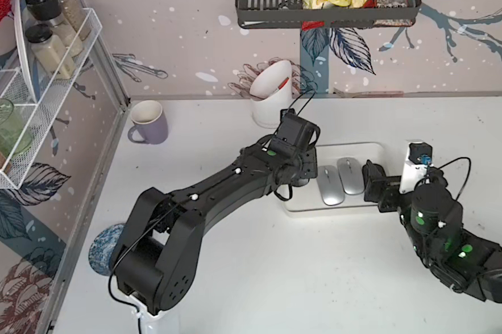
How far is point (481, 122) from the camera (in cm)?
116.9
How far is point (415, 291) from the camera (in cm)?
86.3
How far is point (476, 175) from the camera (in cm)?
105.0
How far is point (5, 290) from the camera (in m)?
0.791
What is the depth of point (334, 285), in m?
0.872
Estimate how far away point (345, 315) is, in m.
0.836
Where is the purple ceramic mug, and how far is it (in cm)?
(149, 123), 103.6 cm
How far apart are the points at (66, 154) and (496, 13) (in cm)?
115.5
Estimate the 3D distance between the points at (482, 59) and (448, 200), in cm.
75.8
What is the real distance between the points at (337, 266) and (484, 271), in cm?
38.3
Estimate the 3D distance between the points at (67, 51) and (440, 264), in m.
0.775
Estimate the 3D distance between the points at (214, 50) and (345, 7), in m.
0.440
